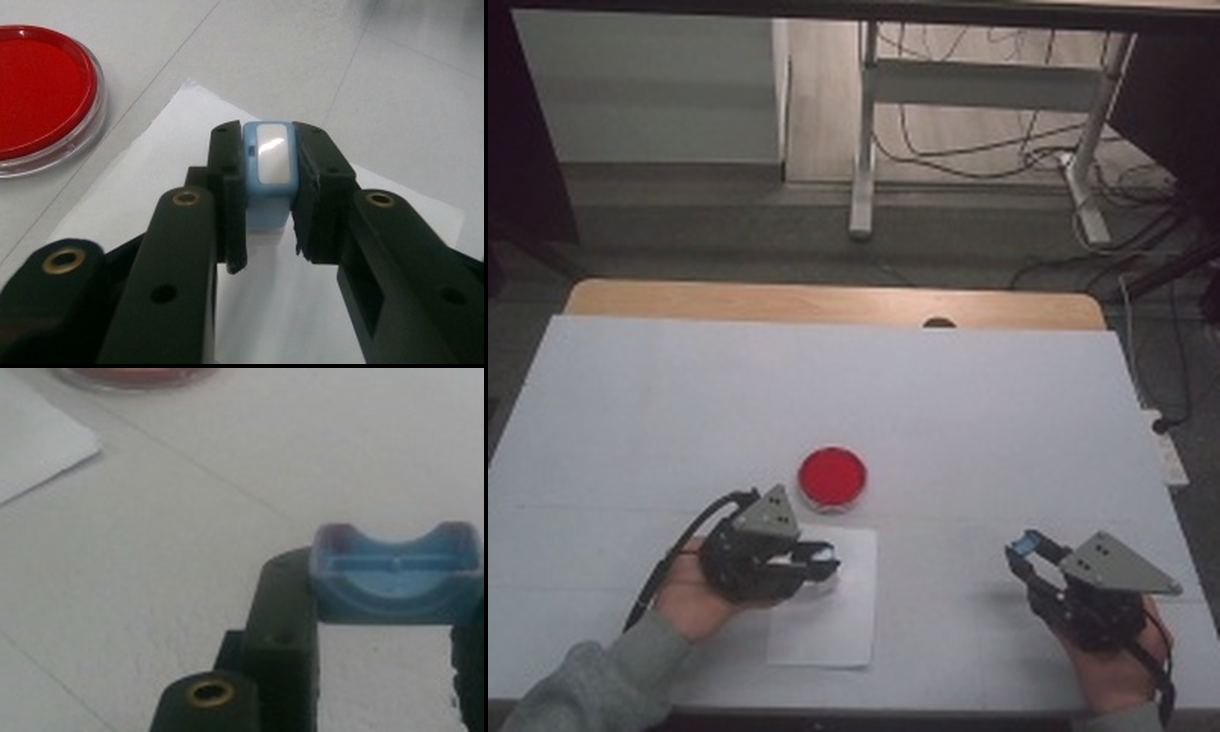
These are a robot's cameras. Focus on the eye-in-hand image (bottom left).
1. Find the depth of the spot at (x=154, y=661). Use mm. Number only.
169
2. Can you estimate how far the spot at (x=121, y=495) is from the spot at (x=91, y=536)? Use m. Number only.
0.02
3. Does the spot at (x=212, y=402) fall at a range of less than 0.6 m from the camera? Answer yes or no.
Yes.
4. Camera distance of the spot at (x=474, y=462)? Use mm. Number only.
237
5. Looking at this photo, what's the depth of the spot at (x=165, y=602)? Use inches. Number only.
7
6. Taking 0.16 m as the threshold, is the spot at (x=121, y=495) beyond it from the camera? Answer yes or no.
Yes.
